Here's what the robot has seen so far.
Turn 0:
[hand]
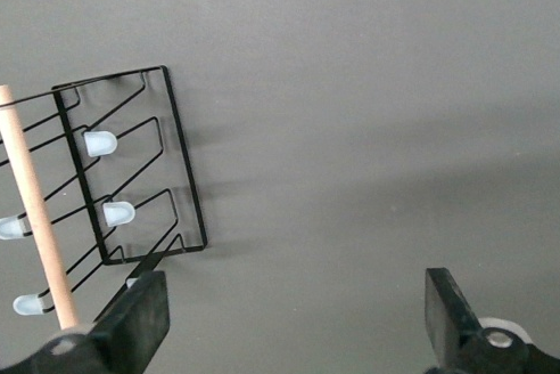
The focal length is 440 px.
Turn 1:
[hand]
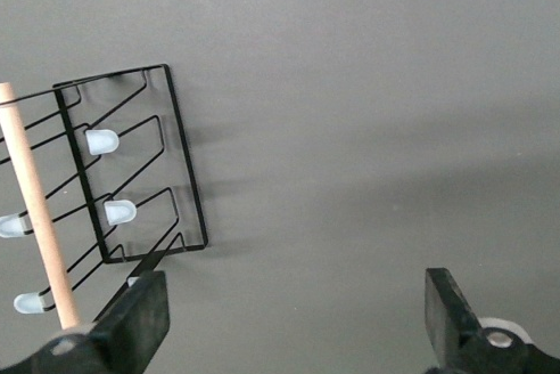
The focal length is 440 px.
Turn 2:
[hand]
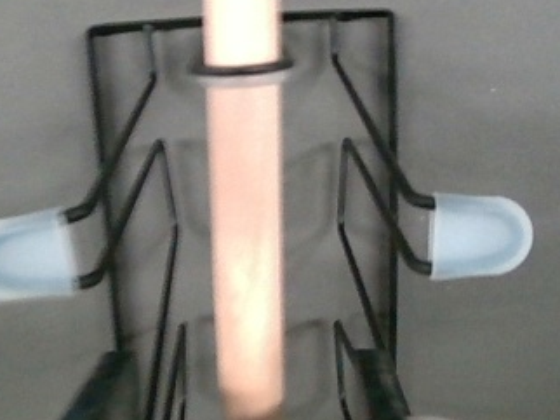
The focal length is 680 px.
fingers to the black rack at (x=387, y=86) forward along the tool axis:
5.9 inches
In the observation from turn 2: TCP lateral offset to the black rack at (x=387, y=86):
2.2 inches right
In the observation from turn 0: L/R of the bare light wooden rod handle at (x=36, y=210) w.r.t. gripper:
Left
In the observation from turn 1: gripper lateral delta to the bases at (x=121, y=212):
6.5 inches left
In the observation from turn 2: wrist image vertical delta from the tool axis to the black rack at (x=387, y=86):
3.2 inches up
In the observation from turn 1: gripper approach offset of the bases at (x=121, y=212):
8.3 inches
